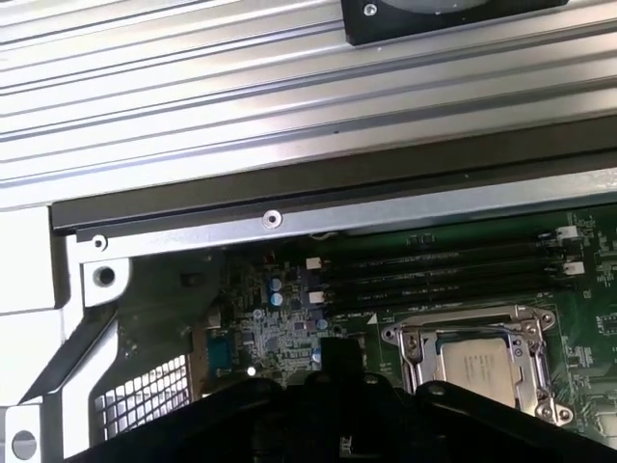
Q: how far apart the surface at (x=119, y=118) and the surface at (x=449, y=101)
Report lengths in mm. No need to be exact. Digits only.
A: 246
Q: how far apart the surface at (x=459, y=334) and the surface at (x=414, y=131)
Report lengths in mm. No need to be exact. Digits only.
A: 136
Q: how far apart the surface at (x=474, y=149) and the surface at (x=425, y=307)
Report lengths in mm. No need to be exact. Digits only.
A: 159
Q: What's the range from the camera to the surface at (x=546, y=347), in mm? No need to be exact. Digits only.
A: 223
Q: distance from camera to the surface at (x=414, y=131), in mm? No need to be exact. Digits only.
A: 262
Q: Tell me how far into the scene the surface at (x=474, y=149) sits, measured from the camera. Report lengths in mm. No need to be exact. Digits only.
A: 94
